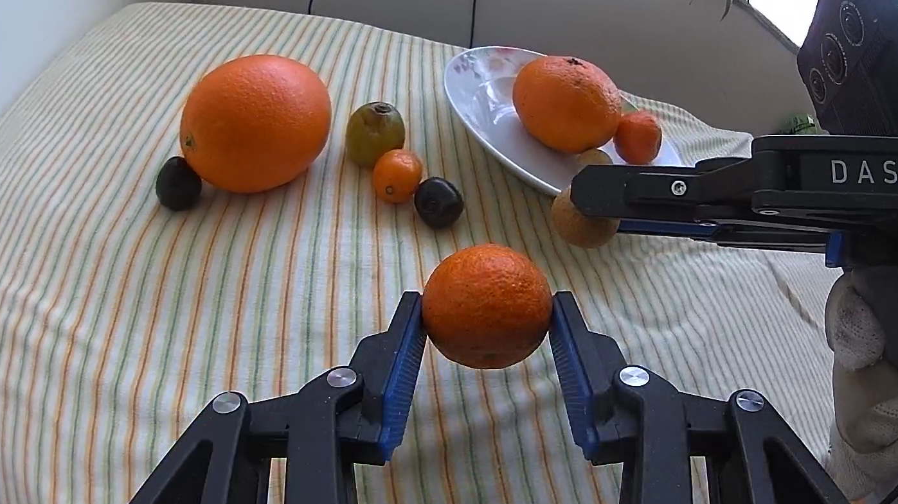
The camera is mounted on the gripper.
Seen from the camera, of the mandarin and the green-brown fruit the further one is the green-brown fruit.
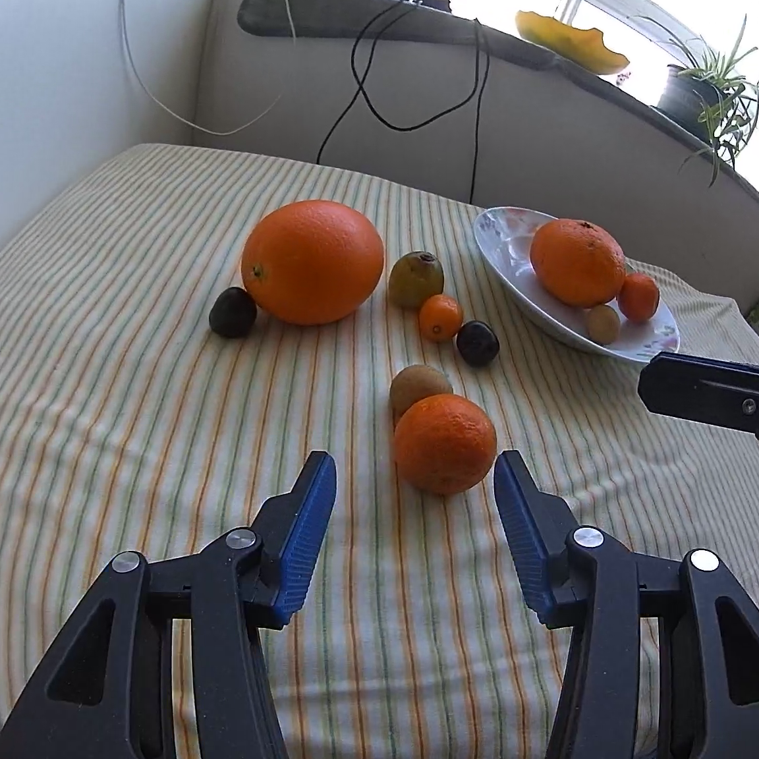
Seen from the camera, of the kiwi and the greenish fruit the further one is the greenish fruit.
